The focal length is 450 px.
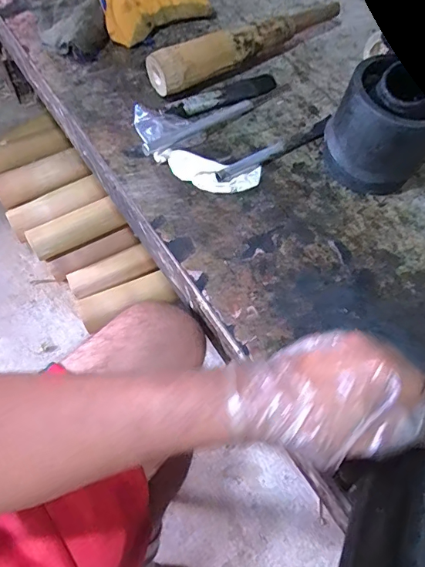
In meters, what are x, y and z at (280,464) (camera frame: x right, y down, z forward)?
(0.130, 0.348, 0.867)

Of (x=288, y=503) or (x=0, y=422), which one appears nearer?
(x=0, y=422)

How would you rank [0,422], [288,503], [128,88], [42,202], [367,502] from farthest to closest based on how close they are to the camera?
[42,202] → [288,503] → [128,88] → [367,502] → [0,422]

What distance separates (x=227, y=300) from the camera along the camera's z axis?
431 millimetres

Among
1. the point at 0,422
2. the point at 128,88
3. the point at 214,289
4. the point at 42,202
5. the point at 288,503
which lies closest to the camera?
the point at 0,422

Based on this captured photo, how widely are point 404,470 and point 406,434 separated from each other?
52 mm

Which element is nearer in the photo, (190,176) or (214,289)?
(214,289)

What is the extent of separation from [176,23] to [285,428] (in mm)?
555

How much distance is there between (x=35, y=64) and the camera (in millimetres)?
570

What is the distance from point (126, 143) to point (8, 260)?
643 millimetres

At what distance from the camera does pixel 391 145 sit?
43.1 cm

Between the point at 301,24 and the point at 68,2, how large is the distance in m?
0.316

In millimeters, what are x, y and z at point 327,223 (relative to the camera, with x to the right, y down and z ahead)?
(123, -65, 480)

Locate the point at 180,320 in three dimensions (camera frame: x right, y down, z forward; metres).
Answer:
(-0.035, 0.041, 0.489)

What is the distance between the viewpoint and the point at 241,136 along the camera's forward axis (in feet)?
1.733

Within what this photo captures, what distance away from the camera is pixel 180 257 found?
45.3 centimetres

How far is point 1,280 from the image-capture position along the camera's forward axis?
1007 mm

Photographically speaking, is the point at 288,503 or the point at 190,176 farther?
the point at 288,503

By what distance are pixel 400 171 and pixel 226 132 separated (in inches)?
7.83

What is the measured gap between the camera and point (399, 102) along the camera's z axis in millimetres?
415

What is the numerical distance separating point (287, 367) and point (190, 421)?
7.4 centimetres

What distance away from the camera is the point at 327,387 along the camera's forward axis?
11.37 inches

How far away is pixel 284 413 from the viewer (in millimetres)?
285
